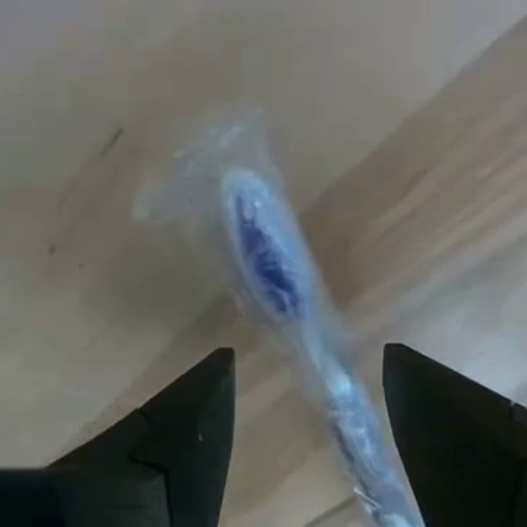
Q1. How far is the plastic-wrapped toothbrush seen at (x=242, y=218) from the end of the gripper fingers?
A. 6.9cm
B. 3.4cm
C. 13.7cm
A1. B

